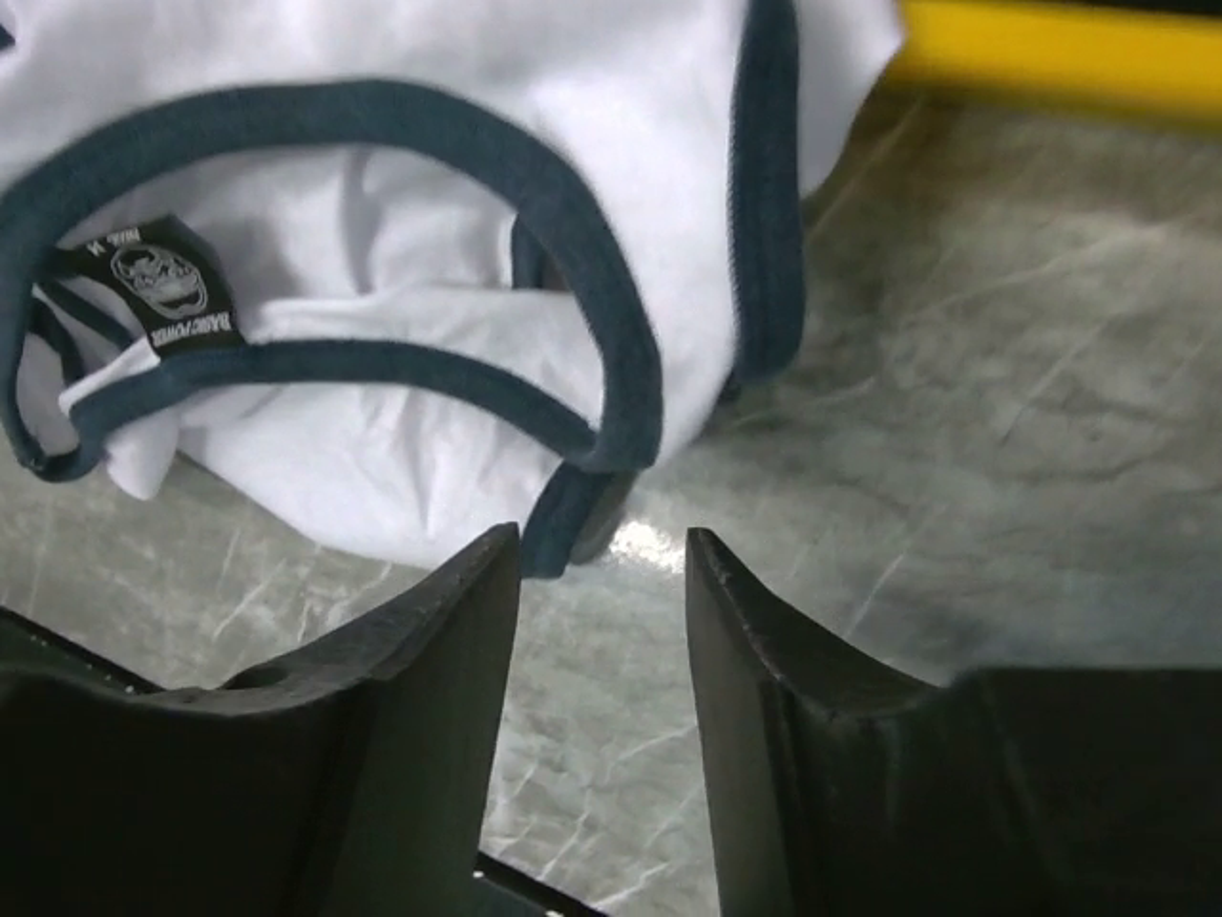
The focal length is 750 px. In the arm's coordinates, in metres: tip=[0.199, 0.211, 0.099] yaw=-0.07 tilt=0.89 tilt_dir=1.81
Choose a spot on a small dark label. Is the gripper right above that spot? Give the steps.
Small dark label: pixel (159, 266)
Spot straight below the gripper: (710, 503)
Error right in the image ≈ -0.143 m
Error up in the image ≈ 0.070 m
Image right, in the arm's axes = (cos(yaw), sin(yaw)) = (cos(-0.07), sin(-0.07)) = (0.998, -0.070)
Image up, in the arm's axes = (-sin(yaw), cos(yaw)) = (0.070, 0.998)
Move = error right × image right + error up × image up = -0.143 × (0.998, -0.070) + 0.070 × (0.070, 0.998) = (-0.138, 0.080) m
New position = tip + move = (0.199, 0.211) + (-0.138, 0.080) = (0.061, 0.291) m
Length of the move = √((-0.138)² + 0.080²) = 0.160 m
Lined up (within 0.02 m)? 0.160 ≥ 0.02, so no
